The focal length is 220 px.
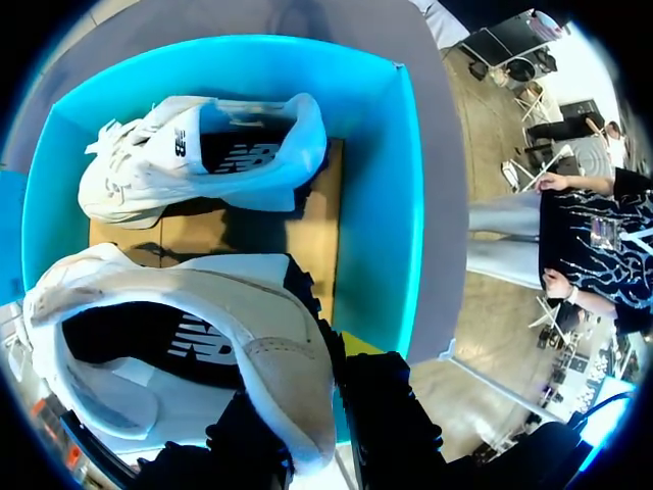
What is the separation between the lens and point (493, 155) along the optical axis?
1.376m

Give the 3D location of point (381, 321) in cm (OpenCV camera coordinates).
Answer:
(4.1, 5.2, 14.8)

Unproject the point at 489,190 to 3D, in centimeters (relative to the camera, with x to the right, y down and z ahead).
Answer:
(136.5, -49.4, 136.2)

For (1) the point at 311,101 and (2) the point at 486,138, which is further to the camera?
(2) the point at 486,138

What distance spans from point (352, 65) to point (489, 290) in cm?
197.8

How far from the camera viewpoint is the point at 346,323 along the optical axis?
21.1 centimetres

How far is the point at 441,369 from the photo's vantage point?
1383 mm

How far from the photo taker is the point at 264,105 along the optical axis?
0.137m

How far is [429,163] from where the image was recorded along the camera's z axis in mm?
284

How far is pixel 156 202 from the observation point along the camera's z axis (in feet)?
0.411

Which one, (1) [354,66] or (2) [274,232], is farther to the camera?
(2) [274,232]

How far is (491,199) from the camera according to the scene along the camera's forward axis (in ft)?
2.202

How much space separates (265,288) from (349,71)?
163 millimetres

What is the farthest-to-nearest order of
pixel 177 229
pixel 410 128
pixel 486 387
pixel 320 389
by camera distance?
pixel 486 387 → pixel 177 229 → pixel 410 128 → pixel 320 389

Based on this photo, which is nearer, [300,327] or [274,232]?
[300,327]

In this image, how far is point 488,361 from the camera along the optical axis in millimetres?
1588

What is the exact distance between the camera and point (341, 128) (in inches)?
8.48

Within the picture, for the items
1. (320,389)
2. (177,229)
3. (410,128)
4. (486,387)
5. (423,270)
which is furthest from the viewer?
(486,387)

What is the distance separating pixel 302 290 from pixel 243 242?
124mm

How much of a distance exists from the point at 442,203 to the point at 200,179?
31.7 cm

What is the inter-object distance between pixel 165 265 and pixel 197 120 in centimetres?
17.2

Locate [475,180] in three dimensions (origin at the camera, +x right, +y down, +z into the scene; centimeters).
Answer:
(116.9, -54.0, 131.0)

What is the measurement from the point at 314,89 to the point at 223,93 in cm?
8.5
